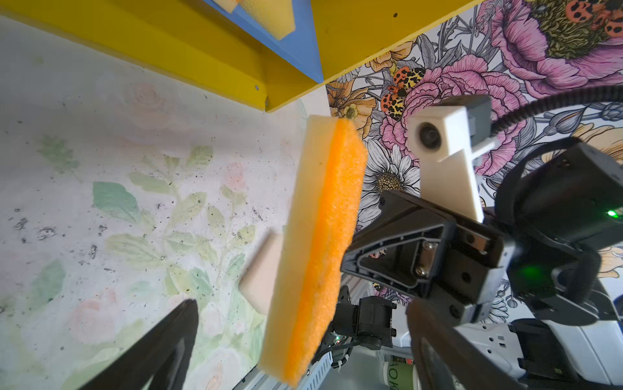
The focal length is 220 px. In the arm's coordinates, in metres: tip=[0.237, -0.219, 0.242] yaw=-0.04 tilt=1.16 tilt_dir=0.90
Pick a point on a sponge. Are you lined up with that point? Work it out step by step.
Sponge: at (282, 356)
Where the gripper would land if lowered straight down: (281, 312)
Offset right in the image ≈ 0.003 m
Offset up in the image ≈ -0.017 m
Image right, in the arm's axes = (cos(yaw), sin(yaw)) = (cos(-0.04), sin(-0.04)) = (0.999, -0.040)
Image up, in the arm's axes = (-sin(yaw), cos(yaw)) = (0.040, 0.999)
Move = offset right * image right + offset up * image up = 0.003 * (0.999, -0.040) + (-0.017) * (0.040, 0.999) = (0.002, -0.017) m
Goal = tip + move = (0.237, -0.219) + (0.002, -0.017) = (0.239, -0.236) m
Distance to move = sqrt(0.002^2 + (-0.017)^2) = 0.017 m
Lined up (within 0.02 m)? 0.017 < 0.02, so yes
